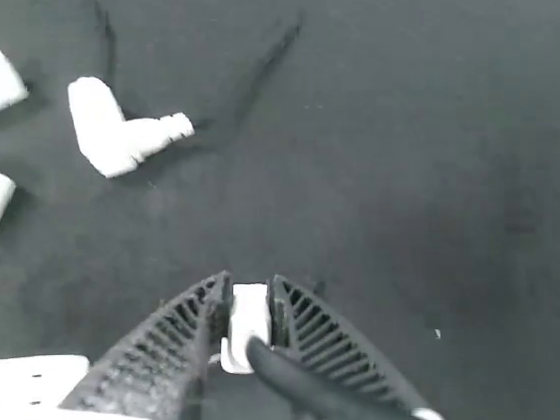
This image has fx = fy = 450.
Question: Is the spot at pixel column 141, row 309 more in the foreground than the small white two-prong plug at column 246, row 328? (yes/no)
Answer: no

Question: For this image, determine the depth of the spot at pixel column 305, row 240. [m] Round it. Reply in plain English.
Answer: In this image, the depth of the spot at pixel column 305, row 240 is roughly 0.25 m.

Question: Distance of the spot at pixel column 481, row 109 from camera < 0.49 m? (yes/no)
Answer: yes

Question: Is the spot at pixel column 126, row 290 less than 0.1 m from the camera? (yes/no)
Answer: no

